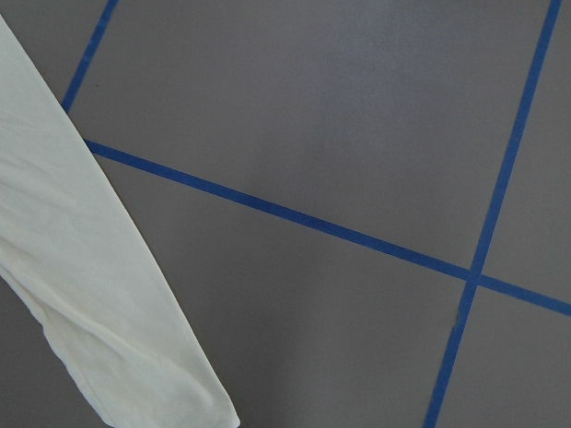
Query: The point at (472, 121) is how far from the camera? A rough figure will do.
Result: Looks like 38 centimetres.
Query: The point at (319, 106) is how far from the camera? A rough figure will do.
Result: Looks like 39 centimetres.
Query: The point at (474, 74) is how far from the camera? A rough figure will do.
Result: Looks like 39 centimetres.
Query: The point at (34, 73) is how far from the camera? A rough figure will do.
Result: Looks like 40 centimetres.
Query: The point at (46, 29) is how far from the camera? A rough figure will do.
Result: Looks like 40 centimetres.
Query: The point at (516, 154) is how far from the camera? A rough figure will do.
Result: Looks like 38 centimetres.
